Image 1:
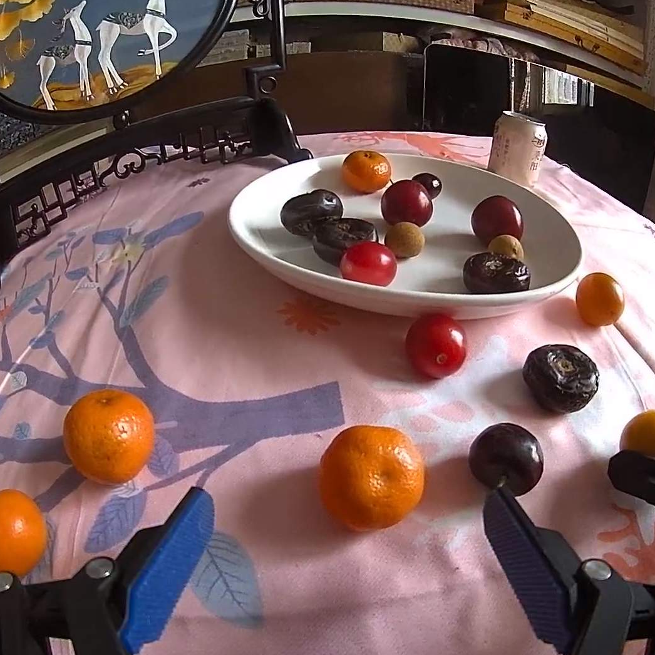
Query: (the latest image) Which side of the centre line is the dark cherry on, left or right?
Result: Right
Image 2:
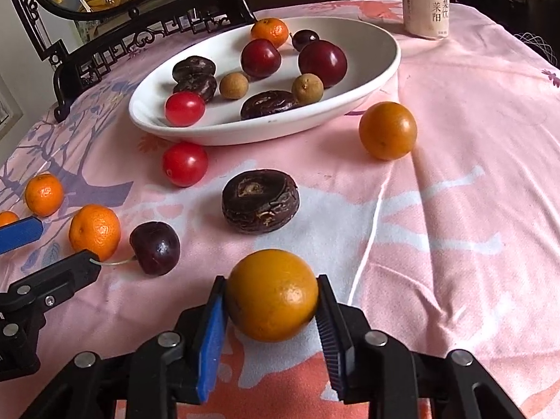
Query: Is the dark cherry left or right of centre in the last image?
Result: Left
